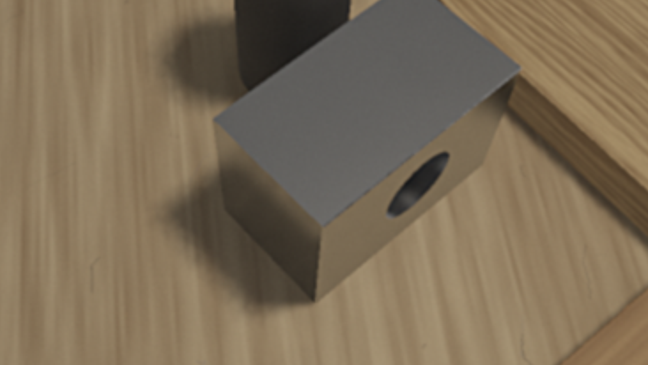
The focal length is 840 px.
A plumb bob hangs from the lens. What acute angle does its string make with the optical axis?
About 31°
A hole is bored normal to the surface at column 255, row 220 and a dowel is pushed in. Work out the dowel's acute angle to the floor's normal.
About 90°
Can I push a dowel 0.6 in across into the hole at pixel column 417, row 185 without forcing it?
Yes
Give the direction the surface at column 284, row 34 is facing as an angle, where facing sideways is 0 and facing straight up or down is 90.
About 0°
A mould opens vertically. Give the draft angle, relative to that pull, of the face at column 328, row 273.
About 0°
